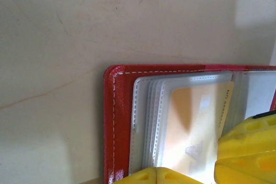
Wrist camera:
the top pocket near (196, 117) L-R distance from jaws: Right: 0.022 m
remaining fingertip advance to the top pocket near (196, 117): 0.021 m
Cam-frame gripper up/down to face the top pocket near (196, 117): Up
